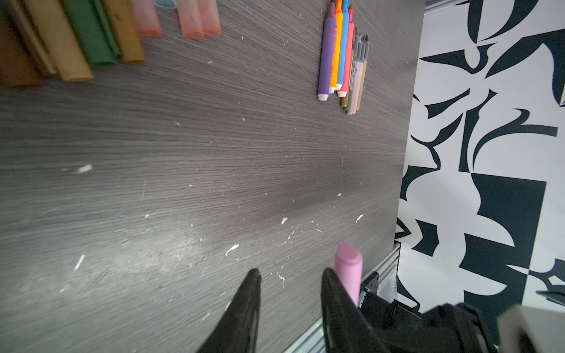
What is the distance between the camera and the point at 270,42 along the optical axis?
213mm

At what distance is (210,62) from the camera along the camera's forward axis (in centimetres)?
17.1

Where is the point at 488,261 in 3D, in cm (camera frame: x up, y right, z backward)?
(-23.9, 54.5, -54.2)

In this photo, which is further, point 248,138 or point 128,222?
point 248,138

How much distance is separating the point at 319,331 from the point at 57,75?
1.475ft

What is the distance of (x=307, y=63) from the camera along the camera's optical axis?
0.258 m

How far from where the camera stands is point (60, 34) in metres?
0.104

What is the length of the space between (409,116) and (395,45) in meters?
0.220

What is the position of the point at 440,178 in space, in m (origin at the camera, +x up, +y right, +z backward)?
(-0.029, 0.466, -0.614)

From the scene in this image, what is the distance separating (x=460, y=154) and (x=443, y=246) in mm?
269

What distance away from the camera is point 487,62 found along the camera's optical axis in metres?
0.537

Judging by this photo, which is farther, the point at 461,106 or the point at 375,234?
the point at 461,106

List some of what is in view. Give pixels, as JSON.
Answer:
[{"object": "pink cap", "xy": [348, 268]}]

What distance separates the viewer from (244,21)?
7.42 inches

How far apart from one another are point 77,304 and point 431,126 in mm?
798

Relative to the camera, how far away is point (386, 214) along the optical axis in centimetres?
55.5

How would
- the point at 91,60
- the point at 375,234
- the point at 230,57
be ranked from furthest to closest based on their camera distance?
the point at 375,234
the point at 230,57
the point at 91,60

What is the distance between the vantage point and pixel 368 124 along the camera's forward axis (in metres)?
0.405
